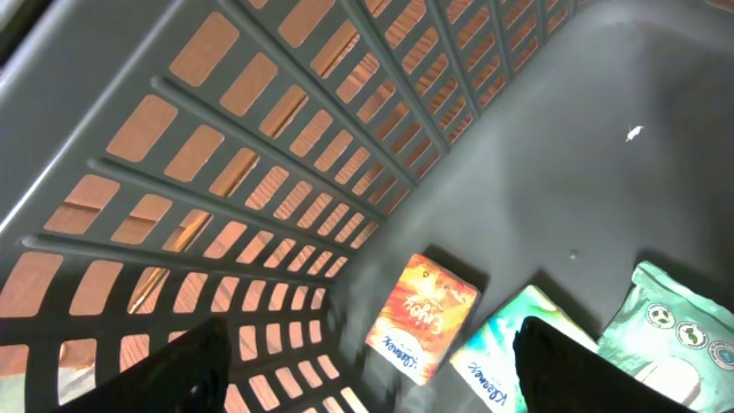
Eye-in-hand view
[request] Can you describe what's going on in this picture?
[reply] The camera looks down into a plastic basket with slotted sides. A few small, colourful packets lie on its floor, and a wood-grain surface shows through the slots. Dark gripper tips poke in along the bottom edge.
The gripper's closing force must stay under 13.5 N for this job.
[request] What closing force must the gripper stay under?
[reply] The gripper must stay under 13.5 N.
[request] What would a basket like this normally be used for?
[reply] Holding or carrying items
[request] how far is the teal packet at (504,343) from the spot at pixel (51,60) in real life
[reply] Close to 9.8 inches.
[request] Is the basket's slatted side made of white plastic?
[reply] No, it's dark grey.
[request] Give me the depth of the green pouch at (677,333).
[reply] Depth: 7.7 inches.
